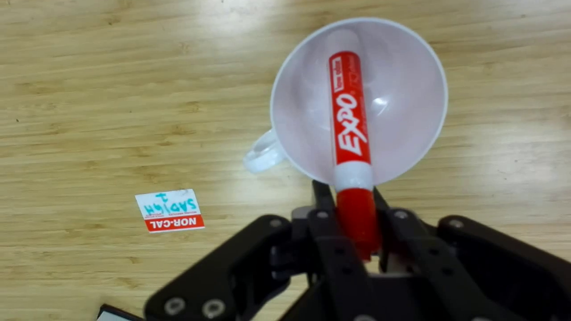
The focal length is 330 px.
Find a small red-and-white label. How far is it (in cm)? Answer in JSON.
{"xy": [170, 211], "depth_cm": 27.5}
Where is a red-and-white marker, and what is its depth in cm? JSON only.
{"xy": [350, 112], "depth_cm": 16.0}
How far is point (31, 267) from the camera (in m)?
0.320
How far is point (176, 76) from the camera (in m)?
0.225
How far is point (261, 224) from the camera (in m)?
0.119
